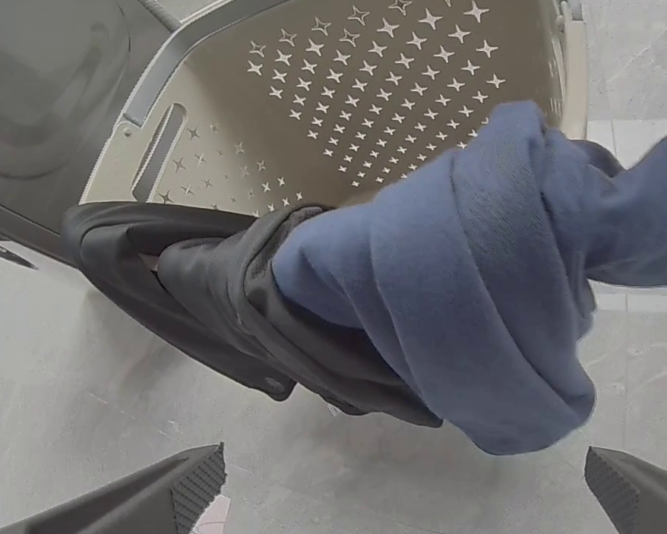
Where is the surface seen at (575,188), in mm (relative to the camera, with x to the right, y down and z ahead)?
(69, -23, 99)

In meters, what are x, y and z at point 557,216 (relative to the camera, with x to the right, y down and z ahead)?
(0.063, -0.014, 0.100)

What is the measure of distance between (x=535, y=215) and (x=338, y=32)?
30.2 centimetres

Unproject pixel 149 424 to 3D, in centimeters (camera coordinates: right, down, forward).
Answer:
(-34.6, 28.9, 68.5)

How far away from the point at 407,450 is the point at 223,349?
25.4 centimetres

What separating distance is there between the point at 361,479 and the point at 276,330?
0.352 metres

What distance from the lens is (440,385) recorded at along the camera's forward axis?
0.508ft

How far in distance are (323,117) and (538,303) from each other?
388 millimetres

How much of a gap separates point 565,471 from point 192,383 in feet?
1.887

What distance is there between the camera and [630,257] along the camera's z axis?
106 millimetres

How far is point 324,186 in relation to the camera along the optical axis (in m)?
0.560

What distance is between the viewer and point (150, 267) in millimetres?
263

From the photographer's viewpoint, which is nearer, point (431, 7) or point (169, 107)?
point (431, 7)

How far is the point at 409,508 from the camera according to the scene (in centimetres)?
41.1

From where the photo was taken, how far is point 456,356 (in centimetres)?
13.5

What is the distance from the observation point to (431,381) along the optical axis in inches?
6.07

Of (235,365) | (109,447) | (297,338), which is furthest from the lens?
(109,447)

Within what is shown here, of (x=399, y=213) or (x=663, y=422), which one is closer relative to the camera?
(x=399, y=213)

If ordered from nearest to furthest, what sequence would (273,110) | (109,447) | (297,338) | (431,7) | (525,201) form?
(525,201), (297,338), (431,7), (273,110), (109,447)

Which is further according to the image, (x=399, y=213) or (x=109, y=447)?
(x=109, y=447)

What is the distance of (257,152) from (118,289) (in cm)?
26.3

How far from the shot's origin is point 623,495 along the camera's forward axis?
2.84 inches

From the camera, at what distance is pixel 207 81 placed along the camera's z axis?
39.4 centimetres
